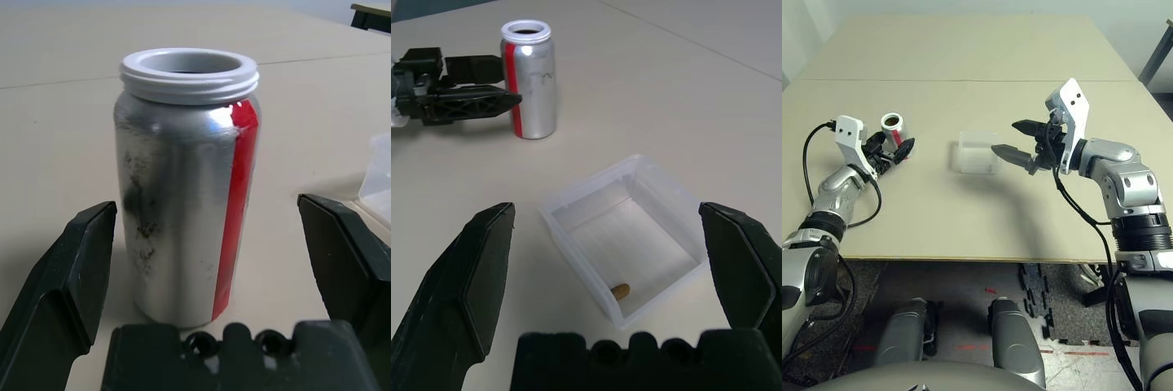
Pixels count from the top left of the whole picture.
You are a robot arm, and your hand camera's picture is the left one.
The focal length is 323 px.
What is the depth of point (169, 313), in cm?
14.6
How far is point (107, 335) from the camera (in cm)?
15.3
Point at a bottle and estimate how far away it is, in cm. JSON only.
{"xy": [189, 187], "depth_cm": 10.7}
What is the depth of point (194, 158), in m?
0.10
